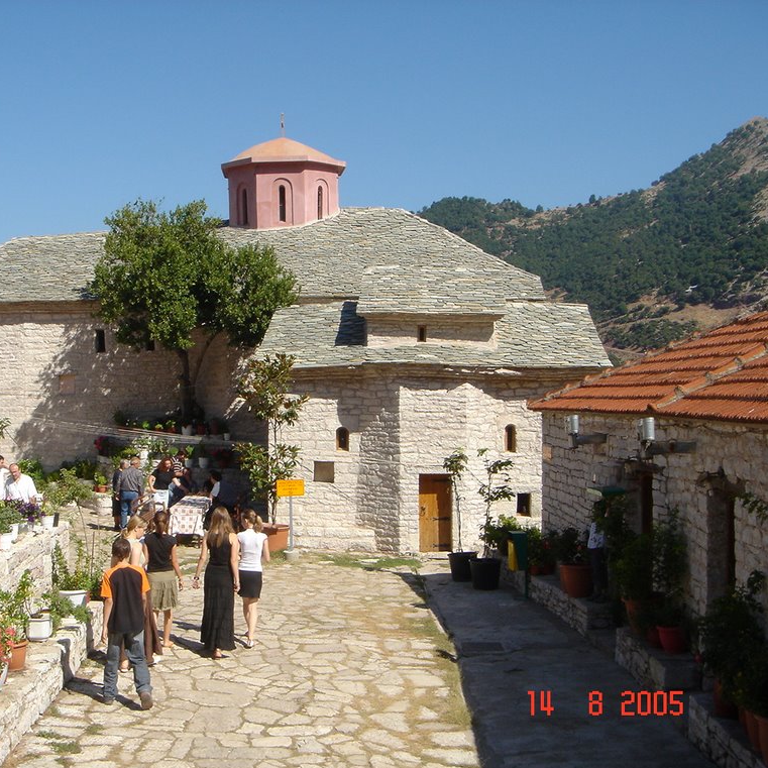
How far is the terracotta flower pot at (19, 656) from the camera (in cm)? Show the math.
Edges: (21, 640), (16, 671)
Real span ≈ 27.8 cm
Apparent span = √((21 - 16)² + (671 - 640)²) = 31 px
Focal length ≈ 1000 px
Distance from the camera = focal length × real span / apparent span = 1000 × 27.8 / 31 = 896.8 cm
